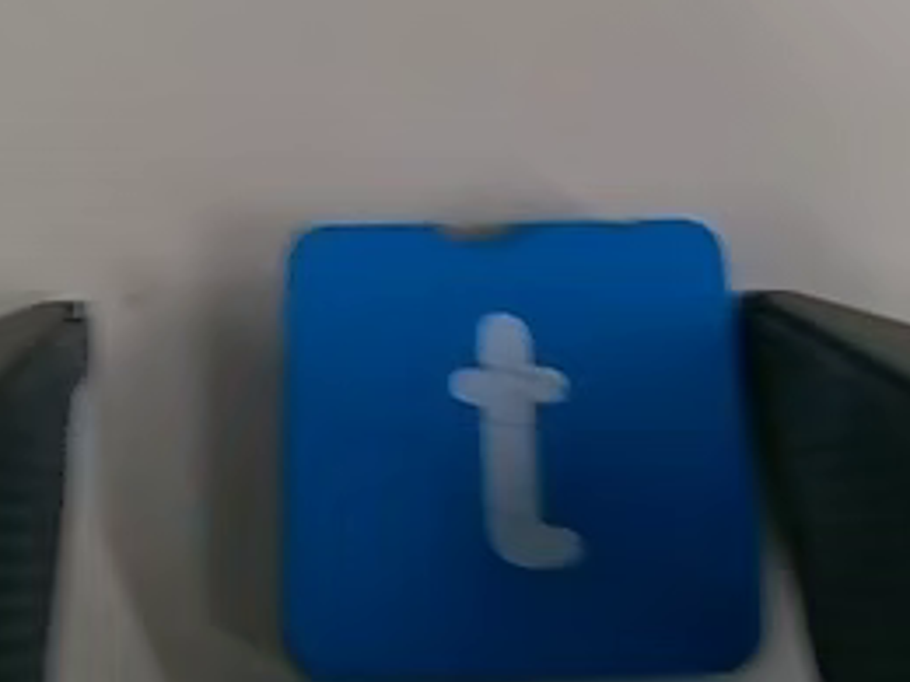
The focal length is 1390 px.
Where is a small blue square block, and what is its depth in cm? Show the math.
Location: (519, 480)
Opposite edges: (286, 455), (748, 448)
Size in the image = √((748 - 286)² + (455 - 448)²) = 462 px
Actual size ≈ 3.4 cm
Distance from the camera = focal length × actual size / size in the image = 1390 × 3.4 / 462 = 10.2 cm
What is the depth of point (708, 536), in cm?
10.0
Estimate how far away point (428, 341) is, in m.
0.11
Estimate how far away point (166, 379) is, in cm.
12.2
